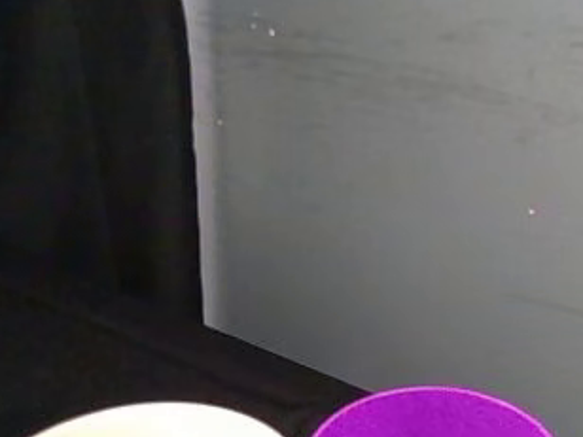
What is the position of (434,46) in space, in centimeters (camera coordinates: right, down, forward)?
(14.0, -16.7, 72.1)

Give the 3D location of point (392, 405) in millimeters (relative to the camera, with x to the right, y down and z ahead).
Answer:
(22, 40, 156)

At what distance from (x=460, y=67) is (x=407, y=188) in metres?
0.142

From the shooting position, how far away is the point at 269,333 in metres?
0.986

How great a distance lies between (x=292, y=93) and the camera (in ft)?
2.793

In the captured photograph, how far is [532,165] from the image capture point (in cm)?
68.6

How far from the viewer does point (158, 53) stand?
2.868ft

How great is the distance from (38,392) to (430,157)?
0.435 metres

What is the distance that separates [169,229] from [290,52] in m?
0.271

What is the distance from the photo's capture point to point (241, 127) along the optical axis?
0.915 meters

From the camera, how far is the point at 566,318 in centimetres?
70.4

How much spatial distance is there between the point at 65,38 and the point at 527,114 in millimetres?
506

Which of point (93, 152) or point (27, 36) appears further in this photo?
point (93, 152)

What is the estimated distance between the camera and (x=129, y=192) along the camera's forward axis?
0.930 m

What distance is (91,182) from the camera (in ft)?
3.027

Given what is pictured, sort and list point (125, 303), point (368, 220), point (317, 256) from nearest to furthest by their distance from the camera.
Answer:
1. point (125, 303)
2. point (368, 220)
3. point (317, 256)

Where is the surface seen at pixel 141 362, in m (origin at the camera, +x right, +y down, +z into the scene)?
(-0.104, 0.101, 0.533)

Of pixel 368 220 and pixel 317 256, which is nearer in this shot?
pixel 368 220

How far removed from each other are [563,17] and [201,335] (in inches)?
16.04

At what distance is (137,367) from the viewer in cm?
52.6

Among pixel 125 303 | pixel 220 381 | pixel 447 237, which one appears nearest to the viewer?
pixel 220 381

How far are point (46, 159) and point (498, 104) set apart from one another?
51.8 centimetres
